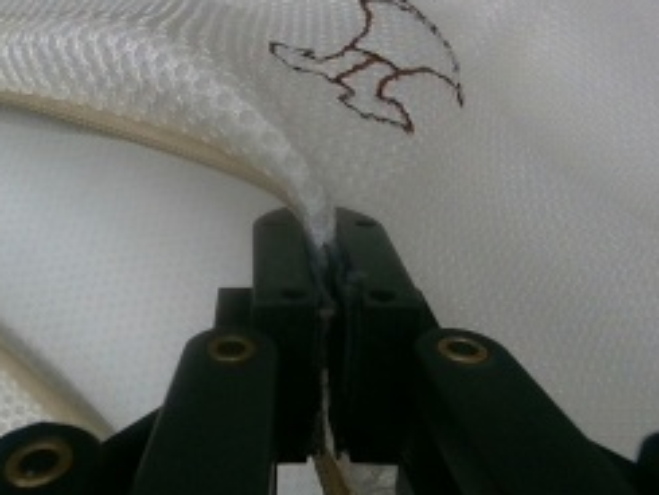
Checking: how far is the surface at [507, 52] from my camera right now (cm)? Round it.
25 centimetres
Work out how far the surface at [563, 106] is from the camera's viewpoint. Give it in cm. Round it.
24 centimetres
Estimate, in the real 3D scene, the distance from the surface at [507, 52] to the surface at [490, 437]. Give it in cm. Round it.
22 centimetres
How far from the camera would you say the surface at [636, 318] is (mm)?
208 millimetres
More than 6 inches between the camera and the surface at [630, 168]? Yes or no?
Yes
